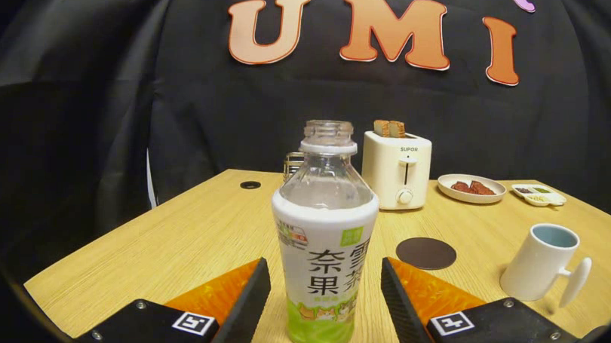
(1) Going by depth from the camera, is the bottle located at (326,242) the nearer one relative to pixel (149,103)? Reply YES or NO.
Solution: YES
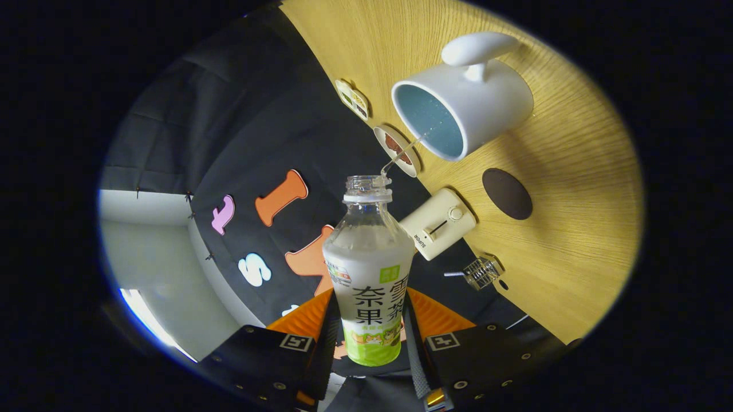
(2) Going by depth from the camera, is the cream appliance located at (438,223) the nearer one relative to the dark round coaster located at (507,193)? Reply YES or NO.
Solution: NO
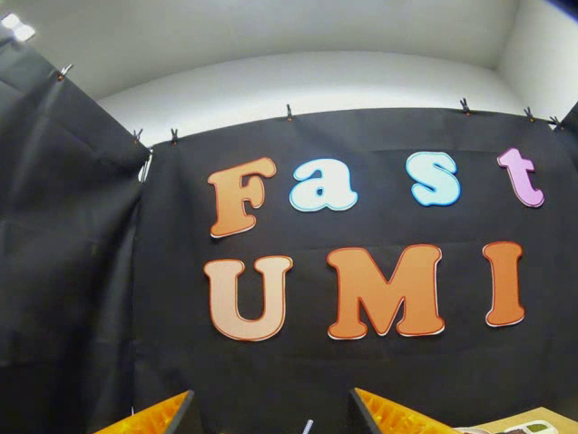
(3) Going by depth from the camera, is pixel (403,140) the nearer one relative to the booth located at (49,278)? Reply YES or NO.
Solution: NO
